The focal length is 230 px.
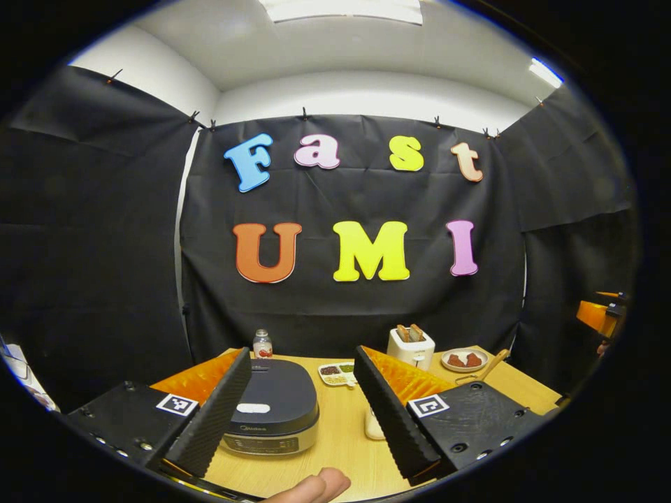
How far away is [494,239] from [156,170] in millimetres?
1586

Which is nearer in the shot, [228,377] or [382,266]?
[228,377]

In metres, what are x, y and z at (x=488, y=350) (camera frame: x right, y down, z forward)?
(0.770, 0.539, 0.802)

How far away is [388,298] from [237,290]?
0.64m

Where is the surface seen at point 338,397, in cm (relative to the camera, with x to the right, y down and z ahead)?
(2.2, 46.6, 50.6)

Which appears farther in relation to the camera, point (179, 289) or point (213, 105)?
point (213, 105)

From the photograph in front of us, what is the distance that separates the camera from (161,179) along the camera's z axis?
727 mm

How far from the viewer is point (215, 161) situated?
0.93 m

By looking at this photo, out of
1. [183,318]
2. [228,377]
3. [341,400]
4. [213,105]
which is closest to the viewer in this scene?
[228,377]

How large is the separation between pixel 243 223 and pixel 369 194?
57.1cm

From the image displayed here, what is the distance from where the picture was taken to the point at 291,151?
0.95 meters

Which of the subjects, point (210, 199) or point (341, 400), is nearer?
point (341, 400)

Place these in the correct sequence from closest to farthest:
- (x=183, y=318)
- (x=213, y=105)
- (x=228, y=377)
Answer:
1. (x=228, y=377)
2. (x=183, y=318)
3. (x=213, y=105)

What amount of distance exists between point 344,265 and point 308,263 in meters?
0.15

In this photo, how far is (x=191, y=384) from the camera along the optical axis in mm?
68

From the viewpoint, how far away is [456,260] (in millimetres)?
897

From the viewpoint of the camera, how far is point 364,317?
89.8 centimetres

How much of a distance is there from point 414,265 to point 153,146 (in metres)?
1.33

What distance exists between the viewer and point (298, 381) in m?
0.38

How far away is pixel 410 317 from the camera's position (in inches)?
34.96

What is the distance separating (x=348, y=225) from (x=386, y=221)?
0.17 metres

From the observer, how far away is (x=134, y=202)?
0.61m

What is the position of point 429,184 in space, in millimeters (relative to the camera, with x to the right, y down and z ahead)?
(452, -356, 952)
